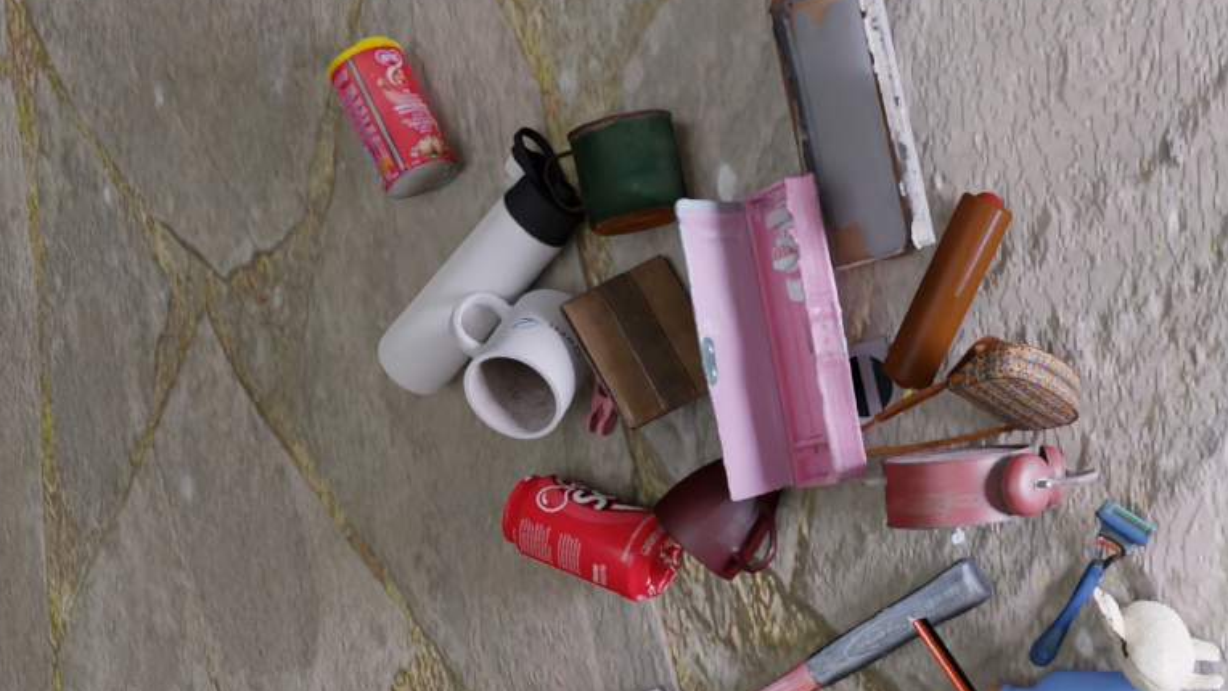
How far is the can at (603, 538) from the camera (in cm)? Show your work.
Edge pixels: (506, 500), (678, 571)
True size across the view ≈ 15.6 cm
Size in the image = √((678 - 506)² + (571 - 500)²) = 186 px
Focal length ≈ 1470 px
Distance = focal length · true size / size in the image = 1470 · 15.6 / 186 = 123.3 cm
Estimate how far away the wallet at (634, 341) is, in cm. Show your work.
Edge pixels: (609, 278), (676, 410)
True size across the view ≈ 11.9 cm
Size in the image = √((676 - 609)² + (410 - 278)²) = 148 px
Distance = focal length · true size / size in the image = 1470 · 11.9 / 148 = 118.2 cm
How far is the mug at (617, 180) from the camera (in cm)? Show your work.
Edge pixels: (612, 115), (639, 232)
True size across the view ≈ 9.5 cm
Size in the image = √((639 - 612)² + (232 - 115)²) = 120 px
Distance = focal length · true size / size in the image = 1470 · 9.5 / 120 = 116.4 cm
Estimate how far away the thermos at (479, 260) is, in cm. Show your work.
Edge pixels: (555, 151), (401, 388)
True size across the view ≈ 24.1 cm
Size in the image = √((555 - 401)² + (388 - 151)²) = 283 px
Distance = focal length · true size / size in the image = 1470 · 24.1 / 283 = 125.2 cm
